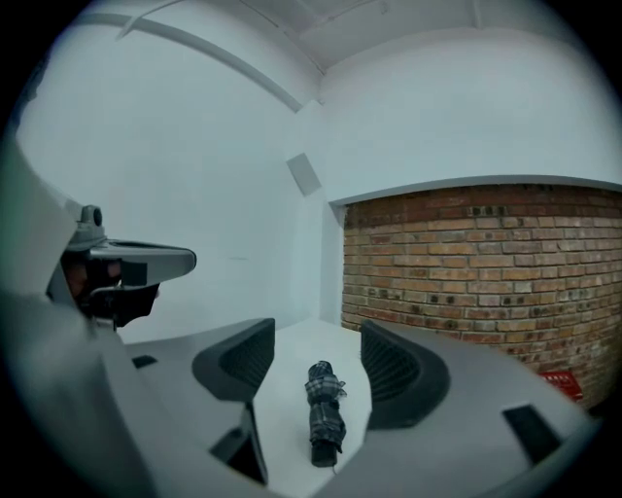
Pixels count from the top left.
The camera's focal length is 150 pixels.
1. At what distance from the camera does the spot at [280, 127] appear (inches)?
About 29.8 in
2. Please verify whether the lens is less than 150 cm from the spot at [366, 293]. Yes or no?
Yes
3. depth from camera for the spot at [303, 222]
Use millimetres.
About 870 mm
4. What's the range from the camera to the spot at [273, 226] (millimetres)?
About 727 mm
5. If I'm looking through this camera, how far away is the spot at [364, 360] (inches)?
About 3.1 in
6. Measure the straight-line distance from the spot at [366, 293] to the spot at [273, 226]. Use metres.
About 0.632 m
